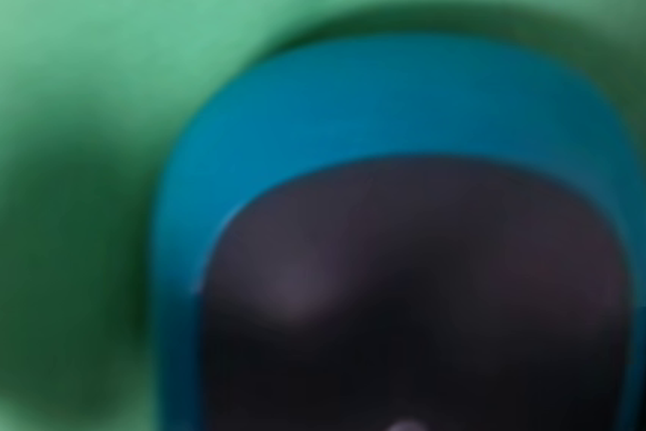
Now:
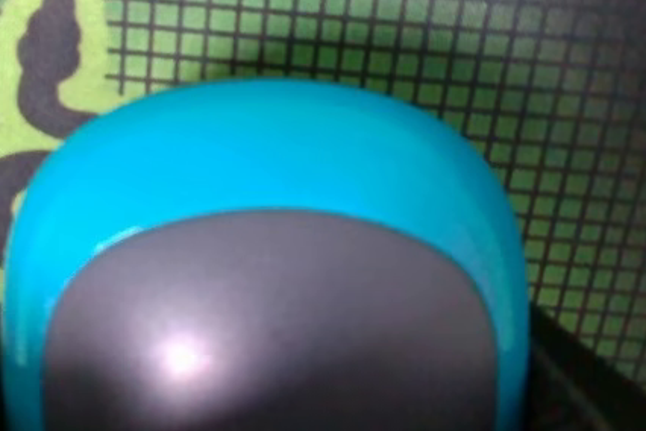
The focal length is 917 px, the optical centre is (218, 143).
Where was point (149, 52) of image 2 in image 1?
out of view
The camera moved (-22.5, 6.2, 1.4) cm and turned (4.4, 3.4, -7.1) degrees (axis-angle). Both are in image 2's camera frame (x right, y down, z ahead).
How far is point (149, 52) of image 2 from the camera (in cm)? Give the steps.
Match in image 1: out of view, so can't triangulate
Depth by eye ~ 12.2 cm
